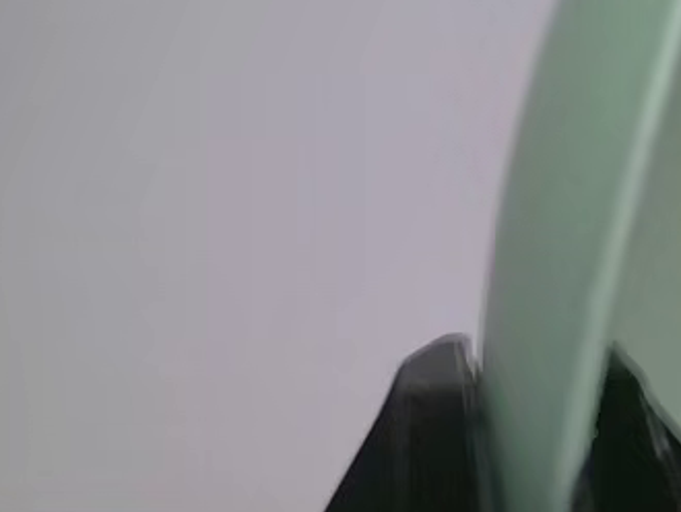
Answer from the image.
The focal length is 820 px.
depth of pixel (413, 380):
7.7 centimetres
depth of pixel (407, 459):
6.6 centimetres
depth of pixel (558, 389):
6.3 centimetres
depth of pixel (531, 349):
6.6 centimetres
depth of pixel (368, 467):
6.7 centimetres
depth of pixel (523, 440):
6.5 centimetres
